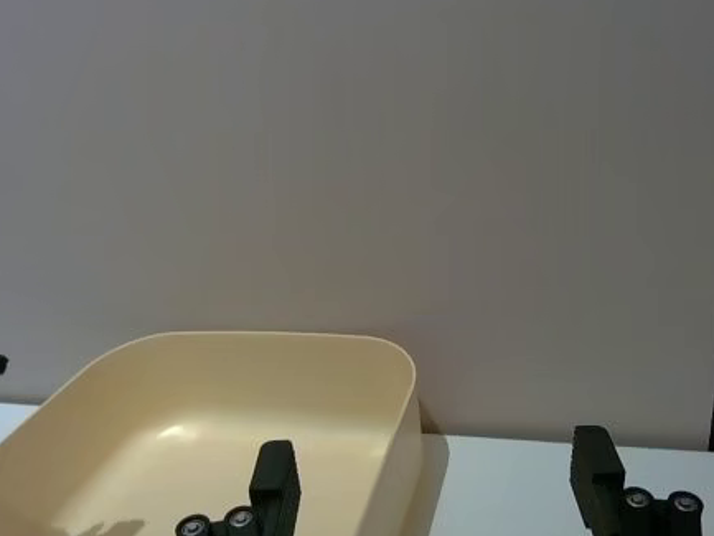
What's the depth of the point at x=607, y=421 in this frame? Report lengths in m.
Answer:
0.416 metres
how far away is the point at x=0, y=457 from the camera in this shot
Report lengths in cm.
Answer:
41.8 centimetres
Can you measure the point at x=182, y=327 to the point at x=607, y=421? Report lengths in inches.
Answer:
12.4 inches
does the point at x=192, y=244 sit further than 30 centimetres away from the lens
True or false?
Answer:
True
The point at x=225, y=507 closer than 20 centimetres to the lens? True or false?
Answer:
False
